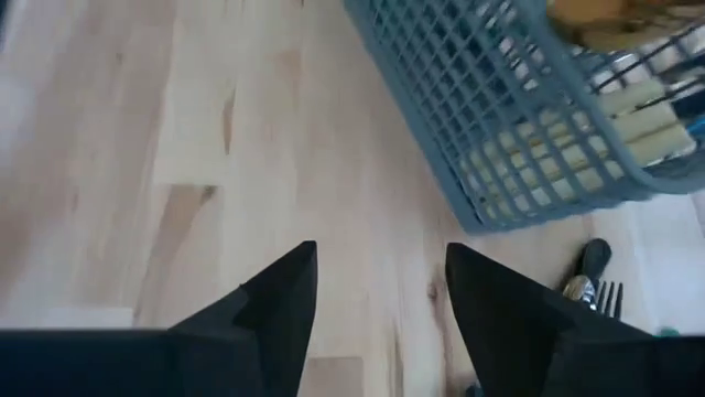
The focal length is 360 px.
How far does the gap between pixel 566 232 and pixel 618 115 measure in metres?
0.12

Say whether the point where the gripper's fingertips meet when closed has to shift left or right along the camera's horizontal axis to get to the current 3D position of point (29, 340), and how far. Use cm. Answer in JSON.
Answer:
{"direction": "left", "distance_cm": 4.2}

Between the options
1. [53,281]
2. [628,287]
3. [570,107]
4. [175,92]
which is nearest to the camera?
[570,107]

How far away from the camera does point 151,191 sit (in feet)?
0.71

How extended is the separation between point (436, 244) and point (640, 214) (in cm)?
18.1

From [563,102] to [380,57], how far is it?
0.14m

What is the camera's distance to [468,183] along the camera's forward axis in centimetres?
23.4

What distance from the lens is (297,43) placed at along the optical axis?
0.865ft

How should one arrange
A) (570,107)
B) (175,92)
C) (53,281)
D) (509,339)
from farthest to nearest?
1. (175,92)
2. (53,281)
3. (570,107)
4. (509,339)

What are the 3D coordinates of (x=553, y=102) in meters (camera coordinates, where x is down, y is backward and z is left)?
(-0.042, -0.156, -0.089)

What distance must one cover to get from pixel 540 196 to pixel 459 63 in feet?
0.29

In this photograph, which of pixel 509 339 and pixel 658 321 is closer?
pixel 509 339

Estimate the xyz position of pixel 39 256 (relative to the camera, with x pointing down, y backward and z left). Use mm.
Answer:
(32, -195, 170)

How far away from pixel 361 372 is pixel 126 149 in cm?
19.7

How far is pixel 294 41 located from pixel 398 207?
14.3 cm

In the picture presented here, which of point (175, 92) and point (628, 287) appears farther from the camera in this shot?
point (628, 287)

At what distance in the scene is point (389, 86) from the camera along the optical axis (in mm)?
266

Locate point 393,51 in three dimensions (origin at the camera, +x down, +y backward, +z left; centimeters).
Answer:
(-10.0, -24.6, -3.0)

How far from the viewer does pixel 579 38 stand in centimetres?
14.0

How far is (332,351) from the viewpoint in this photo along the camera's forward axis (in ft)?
0.70

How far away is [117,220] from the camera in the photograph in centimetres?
20.8

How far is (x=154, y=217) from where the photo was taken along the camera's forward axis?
212 mm

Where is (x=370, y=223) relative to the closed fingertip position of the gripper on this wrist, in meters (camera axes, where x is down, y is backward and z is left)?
(-0.001, -0.130, -0.003)

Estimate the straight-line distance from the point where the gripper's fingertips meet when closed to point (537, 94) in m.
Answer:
0.11

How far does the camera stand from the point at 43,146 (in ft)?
0.69

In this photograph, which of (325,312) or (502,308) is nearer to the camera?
(502,308)

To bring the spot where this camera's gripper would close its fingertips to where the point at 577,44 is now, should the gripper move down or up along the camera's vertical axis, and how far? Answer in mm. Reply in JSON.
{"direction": "up", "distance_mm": 80}
